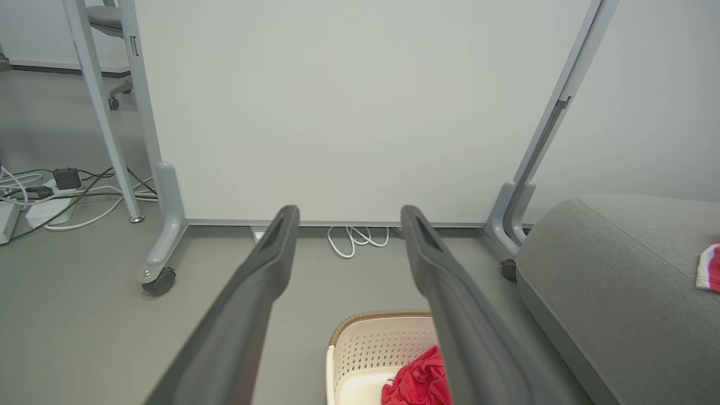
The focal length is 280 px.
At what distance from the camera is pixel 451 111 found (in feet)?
2.273

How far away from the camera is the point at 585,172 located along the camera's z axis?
0.869m

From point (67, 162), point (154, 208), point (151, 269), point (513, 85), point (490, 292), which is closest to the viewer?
point (151, 269)

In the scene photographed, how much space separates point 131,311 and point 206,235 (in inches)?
10.66

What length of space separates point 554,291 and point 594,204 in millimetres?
198

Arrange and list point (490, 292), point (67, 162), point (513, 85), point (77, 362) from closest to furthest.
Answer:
1. point (77, 362)
2. point (513, 85)
3. point (490, 292)
4. point (67, 162)

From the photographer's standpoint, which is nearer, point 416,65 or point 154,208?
point 416,65

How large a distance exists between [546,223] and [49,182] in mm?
1453

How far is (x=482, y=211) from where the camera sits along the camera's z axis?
2.912ft

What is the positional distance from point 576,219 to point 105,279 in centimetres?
106.1

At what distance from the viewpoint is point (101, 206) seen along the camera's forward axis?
0.851 meters

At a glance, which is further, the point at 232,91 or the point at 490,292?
the point at 490,292

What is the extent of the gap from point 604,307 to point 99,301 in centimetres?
100.7

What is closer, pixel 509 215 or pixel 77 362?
pixel 77 362

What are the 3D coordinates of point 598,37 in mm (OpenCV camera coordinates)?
(593, -383, 647)

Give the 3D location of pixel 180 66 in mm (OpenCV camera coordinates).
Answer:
(-361, -258, 551)

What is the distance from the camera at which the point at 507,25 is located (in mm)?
607

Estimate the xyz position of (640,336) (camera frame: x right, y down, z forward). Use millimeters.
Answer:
(439, 225, 399)

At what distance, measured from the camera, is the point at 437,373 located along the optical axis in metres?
0.436

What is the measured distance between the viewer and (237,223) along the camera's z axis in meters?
0.765

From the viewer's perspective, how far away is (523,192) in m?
0.867

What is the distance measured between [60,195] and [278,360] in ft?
2.937

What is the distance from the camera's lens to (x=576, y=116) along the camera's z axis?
756 mm
